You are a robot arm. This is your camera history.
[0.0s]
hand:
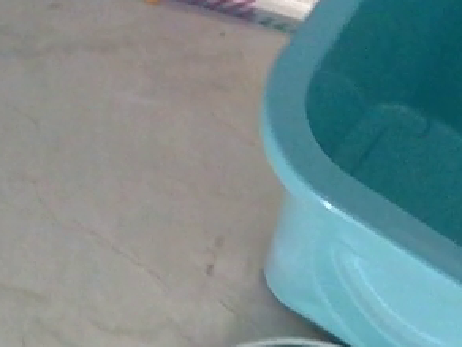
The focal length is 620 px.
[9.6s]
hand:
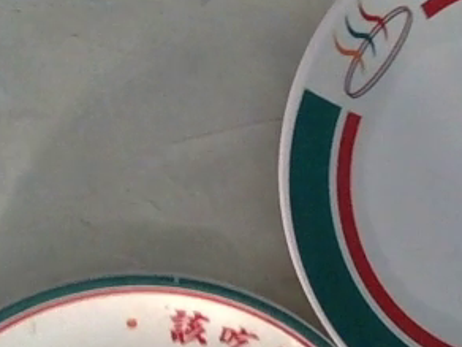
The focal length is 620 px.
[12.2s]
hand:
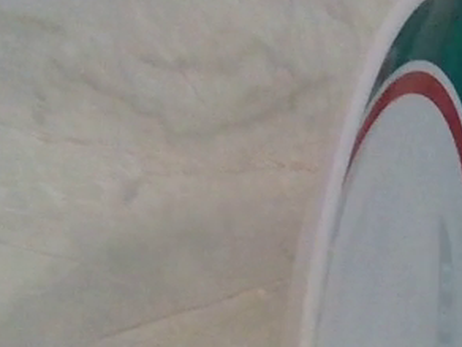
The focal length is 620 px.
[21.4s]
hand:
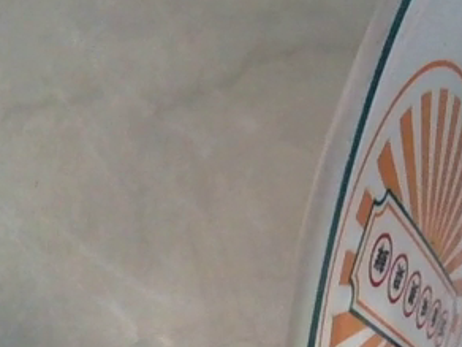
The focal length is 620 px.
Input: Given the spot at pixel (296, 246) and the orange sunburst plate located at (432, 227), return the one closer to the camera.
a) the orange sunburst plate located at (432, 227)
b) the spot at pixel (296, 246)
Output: a) the orange sunburst plate located at (432, 227)
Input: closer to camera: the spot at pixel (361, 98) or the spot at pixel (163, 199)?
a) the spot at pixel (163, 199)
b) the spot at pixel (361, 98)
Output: b) the spot at pixel (361, 98)
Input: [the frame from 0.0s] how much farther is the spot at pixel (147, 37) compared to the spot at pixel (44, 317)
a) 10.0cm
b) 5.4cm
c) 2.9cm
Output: a) 10.0cm
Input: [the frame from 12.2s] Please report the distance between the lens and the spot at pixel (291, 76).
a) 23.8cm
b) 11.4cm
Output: a) 23.8cm
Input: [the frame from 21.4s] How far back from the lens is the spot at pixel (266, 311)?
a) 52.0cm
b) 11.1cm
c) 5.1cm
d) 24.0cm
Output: d) 24.0cm
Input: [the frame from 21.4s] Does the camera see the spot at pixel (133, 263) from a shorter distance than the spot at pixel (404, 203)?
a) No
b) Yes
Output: a) No
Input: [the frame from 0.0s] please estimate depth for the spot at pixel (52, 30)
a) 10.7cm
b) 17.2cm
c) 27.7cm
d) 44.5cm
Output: d) 44.5cm
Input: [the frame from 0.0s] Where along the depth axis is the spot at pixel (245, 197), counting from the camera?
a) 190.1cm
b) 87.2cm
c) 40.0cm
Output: c) 40.0cm
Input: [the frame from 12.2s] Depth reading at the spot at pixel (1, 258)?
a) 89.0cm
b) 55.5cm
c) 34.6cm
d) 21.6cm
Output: d) 21.6cm
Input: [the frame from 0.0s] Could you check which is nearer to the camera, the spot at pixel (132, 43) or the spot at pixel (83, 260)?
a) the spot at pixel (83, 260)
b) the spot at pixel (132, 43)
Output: a) the spot at pixel (83, 260)
